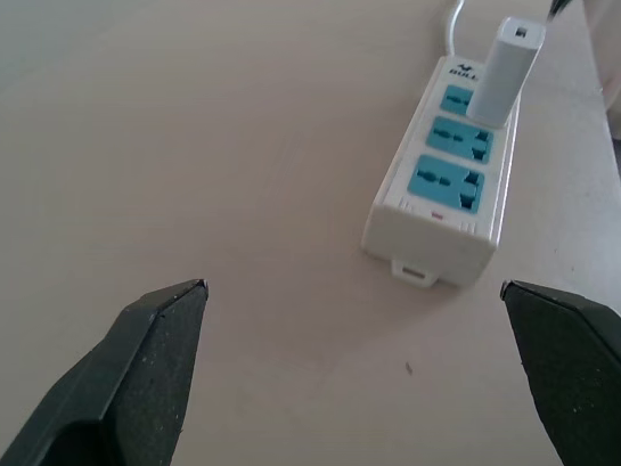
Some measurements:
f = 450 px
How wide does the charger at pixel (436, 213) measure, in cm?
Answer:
It measures about 5.7 centimetres.
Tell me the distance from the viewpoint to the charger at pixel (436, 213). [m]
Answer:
Roughly 0.200 metres.
